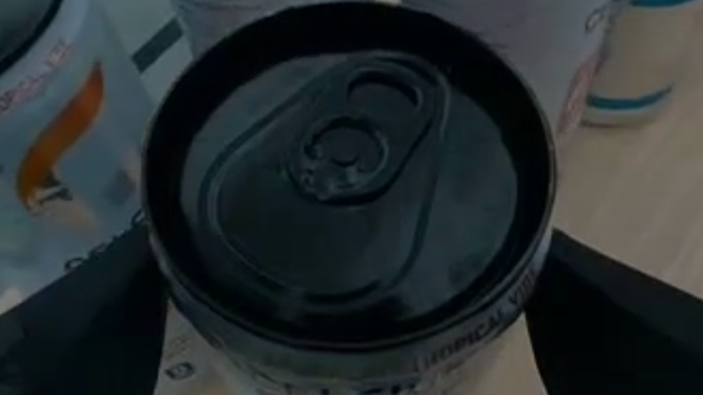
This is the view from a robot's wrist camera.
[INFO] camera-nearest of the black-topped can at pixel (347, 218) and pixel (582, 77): The black-topped can at pixel (347, 218).
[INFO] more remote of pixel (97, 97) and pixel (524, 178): Pixel (97, 97).
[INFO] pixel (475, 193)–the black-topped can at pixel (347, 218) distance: 0.017 m.
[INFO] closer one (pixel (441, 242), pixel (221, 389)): Pixel (441, 242).
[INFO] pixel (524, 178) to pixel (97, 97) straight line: 0.084 m.
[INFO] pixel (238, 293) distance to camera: 0.083 m.
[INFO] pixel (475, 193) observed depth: 0.089 m.
